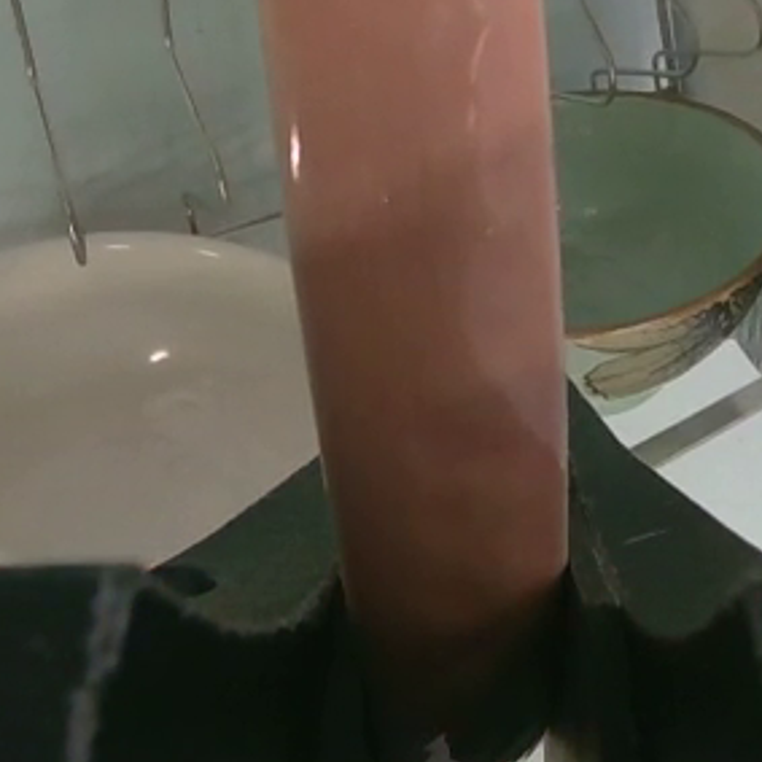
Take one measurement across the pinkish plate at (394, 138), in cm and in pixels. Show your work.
True size ≈ 1.8 cm
Edge pixels: (283, 189), (553, 160)
Apparent size = √((553 - 283)² + (189 - 160)²) = 272 px
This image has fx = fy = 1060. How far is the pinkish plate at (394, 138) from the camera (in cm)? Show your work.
Depth = focal length × true size / apparent size = 1060 × 1.8 / 272 = 7.0 cm
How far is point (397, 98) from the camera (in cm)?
6.6
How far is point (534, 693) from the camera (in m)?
0.082
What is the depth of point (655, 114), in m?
0.283
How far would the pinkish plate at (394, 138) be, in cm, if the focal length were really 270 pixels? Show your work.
Depth = focal length × true size / apparent size = 270 × 1.8 / 272 = 1.8 cm
